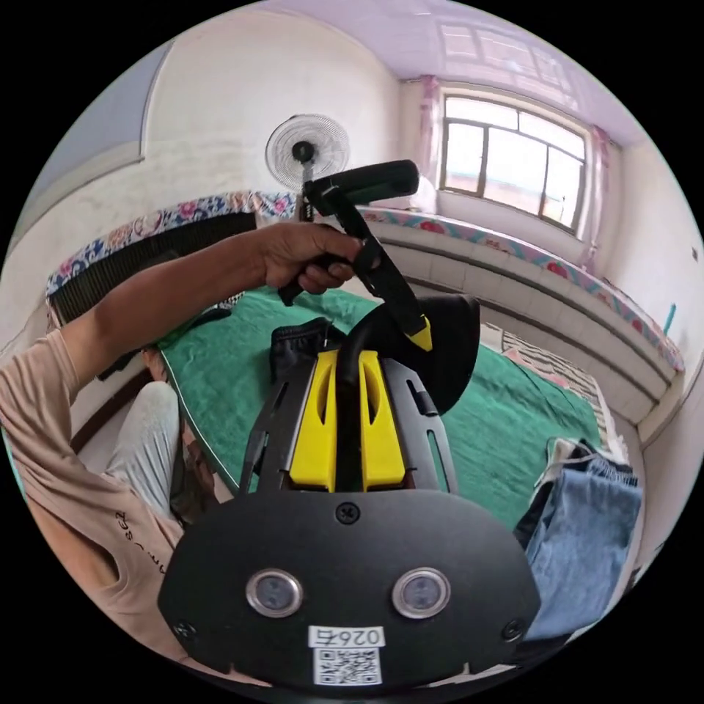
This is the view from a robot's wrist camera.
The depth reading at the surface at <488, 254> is 1.11 metres.
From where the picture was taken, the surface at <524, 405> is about 0.53 metres away.
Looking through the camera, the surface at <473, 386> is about 0.59 metres away.
